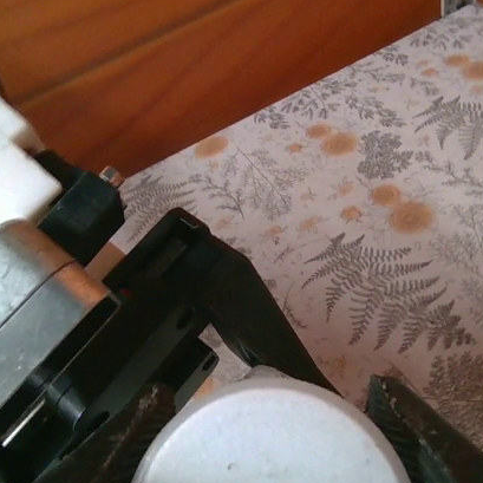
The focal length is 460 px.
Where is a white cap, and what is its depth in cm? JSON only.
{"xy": [269, 450], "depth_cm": 6.4}
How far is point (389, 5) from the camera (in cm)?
69.5
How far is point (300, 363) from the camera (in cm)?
13.9
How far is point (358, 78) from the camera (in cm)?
61.5
